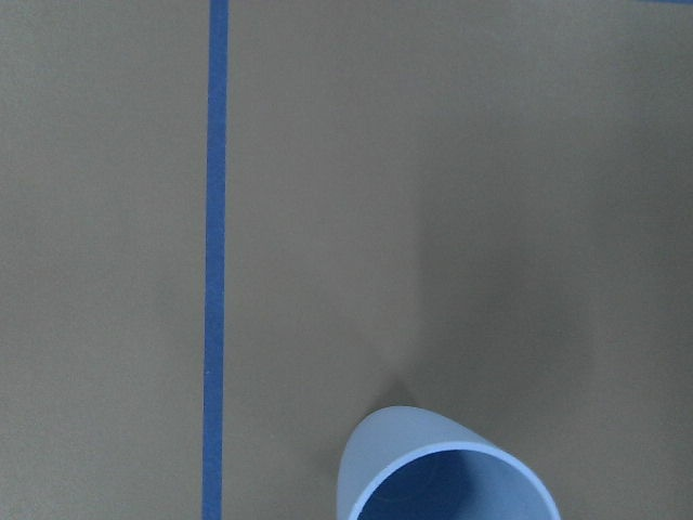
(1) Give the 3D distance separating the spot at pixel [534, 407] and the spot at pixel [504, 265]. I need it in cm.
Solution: 8.1
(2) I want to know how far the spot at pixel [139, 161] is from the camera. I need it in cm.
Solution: 26.7
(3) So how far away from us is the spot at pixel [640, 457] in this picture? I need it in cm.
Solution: 28.7
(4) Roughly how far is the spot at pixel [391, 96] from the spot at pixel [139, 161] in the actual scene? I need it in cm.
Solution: 14.2
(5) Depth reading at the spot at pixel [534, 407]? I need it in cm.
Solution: 28.1
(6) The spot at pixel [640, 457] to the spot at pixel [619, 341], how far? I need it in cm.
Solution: 6.7
